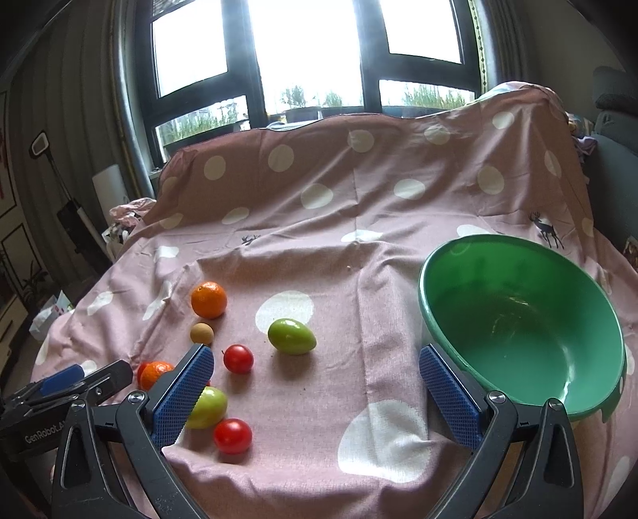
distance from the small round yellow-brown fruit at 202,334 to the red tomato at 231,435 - 128 mm
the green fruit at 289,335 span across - 43 mm
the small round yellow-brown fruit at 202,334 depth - 241 mm
